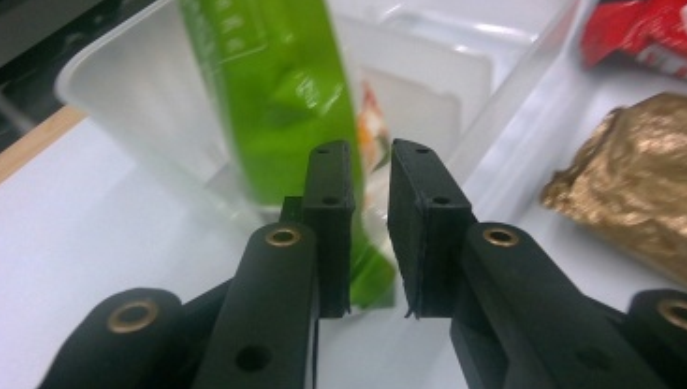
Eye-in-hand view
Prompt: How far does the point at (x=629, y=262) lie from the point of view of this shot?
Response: around 170 mm

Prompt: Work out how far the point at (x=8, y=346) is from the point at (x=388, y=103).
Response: around 237 mm

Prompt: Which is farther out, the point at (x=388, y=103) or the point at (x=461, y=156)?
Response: the point at (x=388, y=103)

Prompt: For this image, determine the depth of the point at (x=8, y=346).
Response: around 195 mm

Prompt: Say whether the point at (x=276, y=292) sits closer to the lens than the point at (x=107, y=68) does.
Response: yes

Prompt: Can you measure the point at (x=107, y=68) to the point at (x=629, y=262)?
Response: around 236 mm

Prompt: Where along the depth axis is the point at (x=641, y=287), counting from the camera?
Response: around 164 mm

